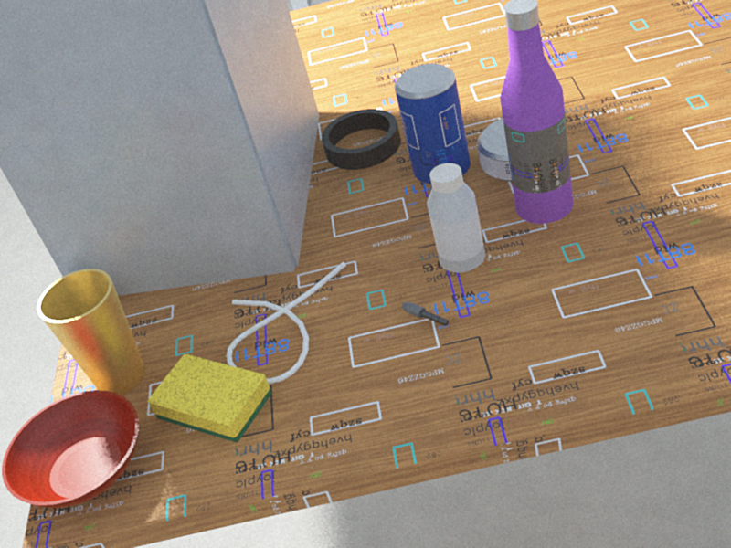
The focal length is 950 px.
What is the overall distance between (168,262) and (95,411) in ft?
0.63

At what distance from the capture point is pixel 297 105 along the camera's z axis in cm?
112.2

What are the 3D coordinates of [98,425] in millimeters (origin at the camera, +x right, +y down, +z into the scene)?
(-250, 142, 891)

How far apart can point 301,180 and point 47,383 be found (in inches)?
50.19

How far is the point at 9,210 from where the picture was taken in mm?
2719

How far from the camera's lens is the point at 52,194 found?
95.9cm

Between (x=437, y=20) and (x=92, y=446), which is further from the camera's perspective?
(x=437, y=20)

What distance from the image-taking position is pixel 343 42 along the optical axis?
4.521 ft

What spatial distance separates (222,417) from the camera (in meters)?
0.84

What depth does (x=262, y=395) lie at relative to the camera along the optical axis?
2.866 feet

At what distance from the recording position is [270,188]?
95.3cm

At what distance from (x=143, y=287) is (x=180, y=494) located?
0.955 ft

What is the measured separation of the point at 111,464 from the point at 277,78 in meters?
0.45

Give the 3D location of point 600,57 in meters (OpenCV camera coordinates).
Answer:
(0.296, -0.273, 1.199)

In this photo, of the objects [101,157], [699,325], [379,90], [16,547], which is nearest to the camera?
[699,325]

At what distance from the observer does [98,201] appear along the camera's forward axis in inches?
37.88

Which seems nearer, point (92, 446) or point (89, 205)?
point (92, 446)
